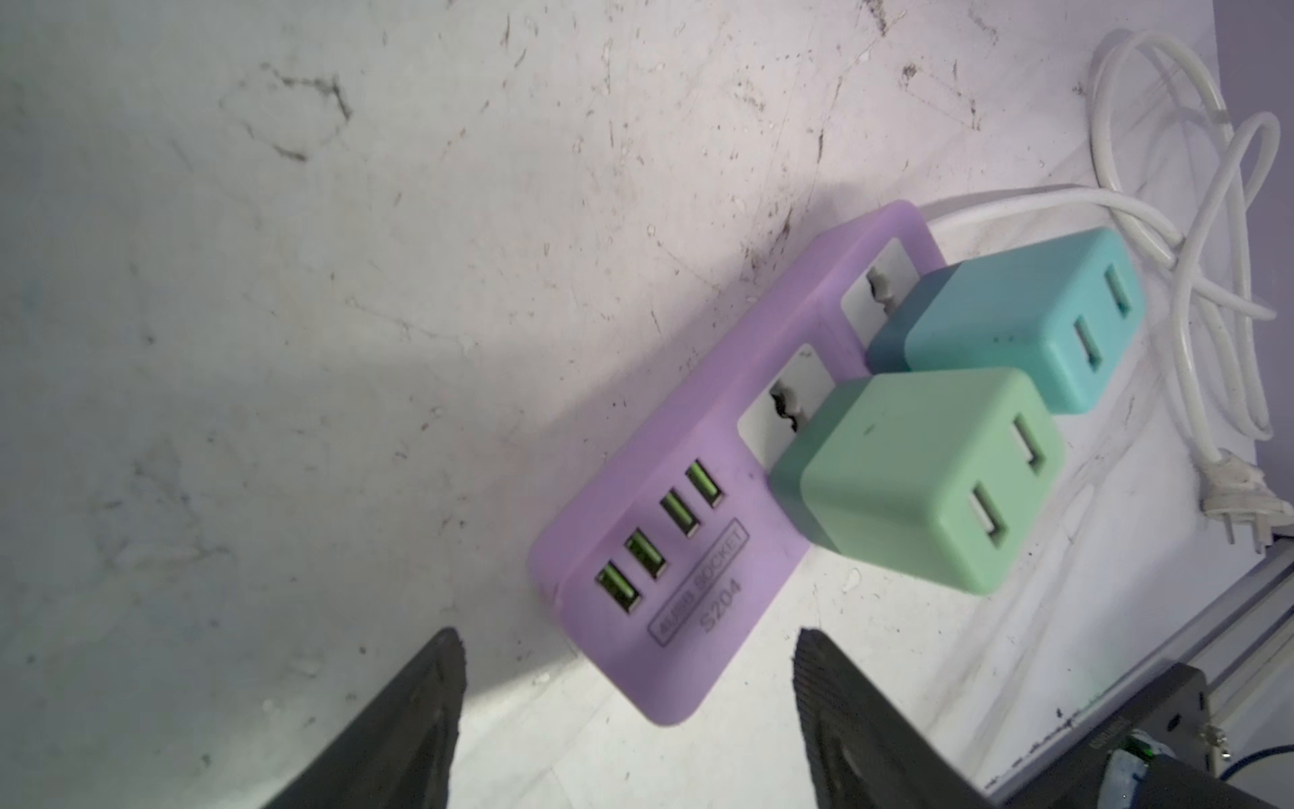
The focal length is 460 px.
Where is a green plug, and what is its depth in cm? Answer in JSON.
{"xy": [916, 483], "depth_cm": 8.8}
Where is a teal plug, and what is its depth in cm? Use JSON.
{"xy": [1008, 315], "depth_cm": 10.7}
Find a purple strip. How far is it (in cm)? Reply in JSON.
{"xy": [686, 449], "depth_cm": 11.4}
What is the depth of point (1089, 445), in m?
0.24
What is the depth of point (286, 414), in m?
0.11
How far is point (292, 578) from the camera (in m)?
0.11
